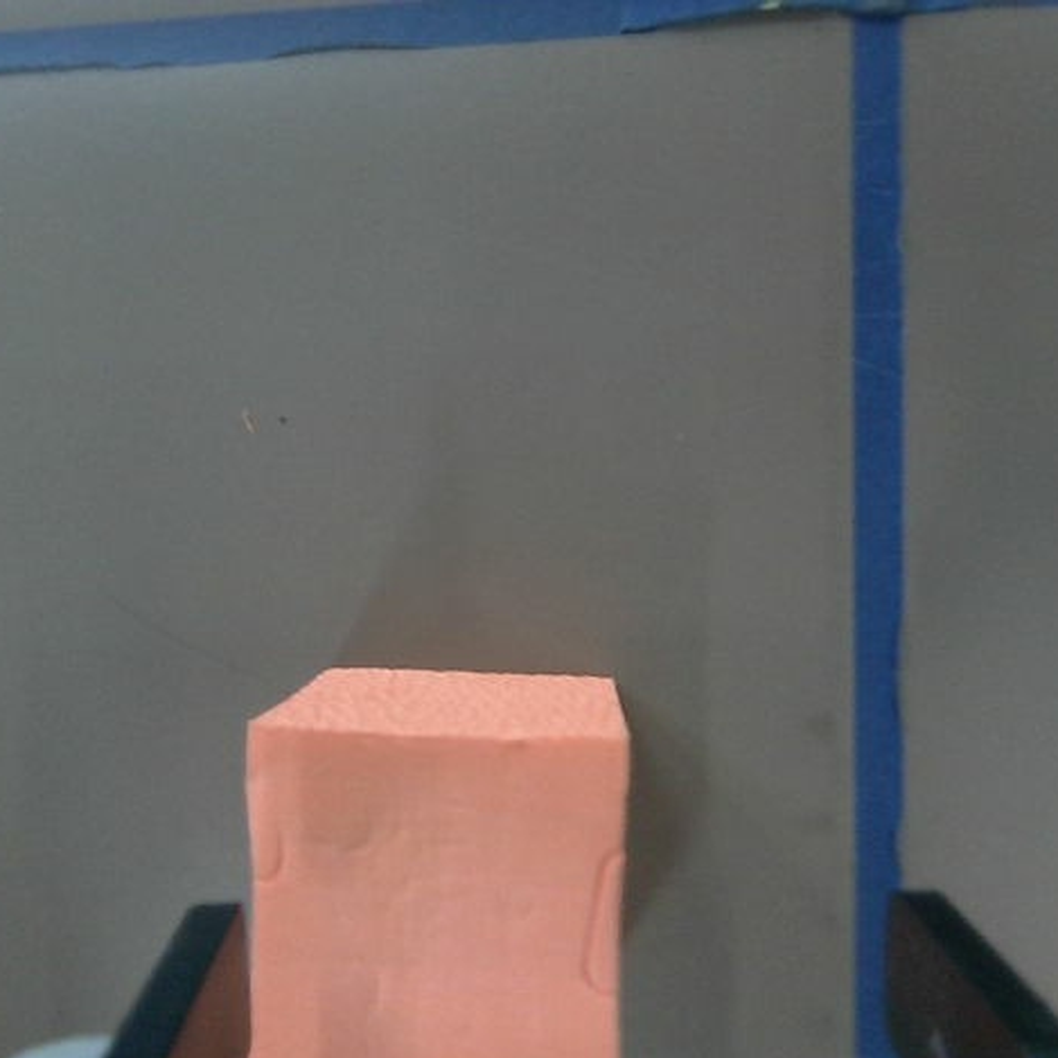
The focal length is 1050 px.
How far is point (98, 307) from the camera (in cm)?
21.8
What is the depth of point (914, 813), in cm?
21.0
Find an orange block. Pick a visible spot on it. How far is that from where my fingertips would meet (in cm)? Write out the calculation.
Where the fingertips would meet: at (558, 922), depth ≈ 16.0 cm
Orange block: at (438, 813), depth ≈ 15.8 cm
Forward = object depth - fingertip depth = 15.8 - 16.0 = -0.2 cm
Right of the fingertips ≈ -1.8 cm
Down from the fingertips ≈ -1.7 cm
Distance = √(forward² + right² + down²) = √((-0.2)² + (-1.8)² + (-1.7)²) = 2.5 cm
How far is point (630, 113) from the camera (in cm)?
20.9
